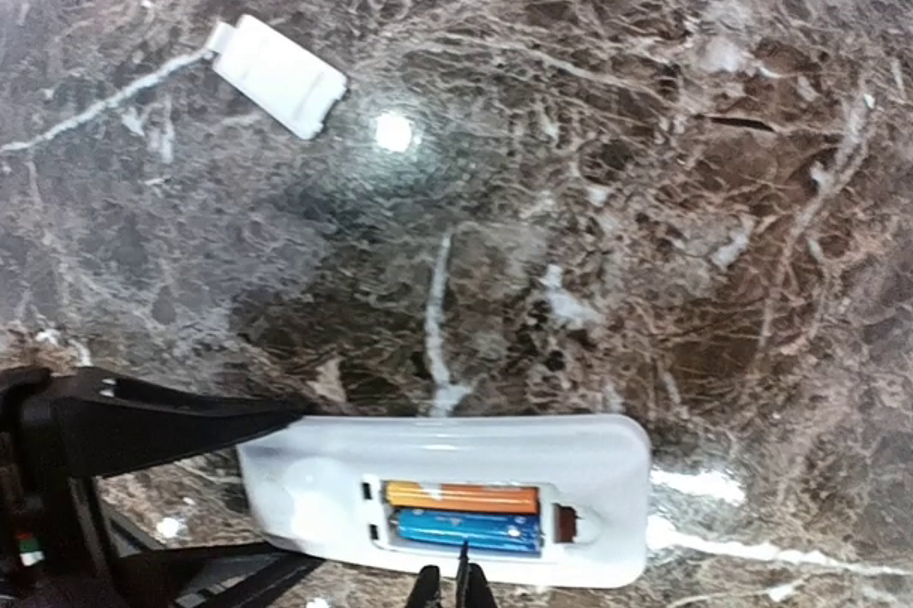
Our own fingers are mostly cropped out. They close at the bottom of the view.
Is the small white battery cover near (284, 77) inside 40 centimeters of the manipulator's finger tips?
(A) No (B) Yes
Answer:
B
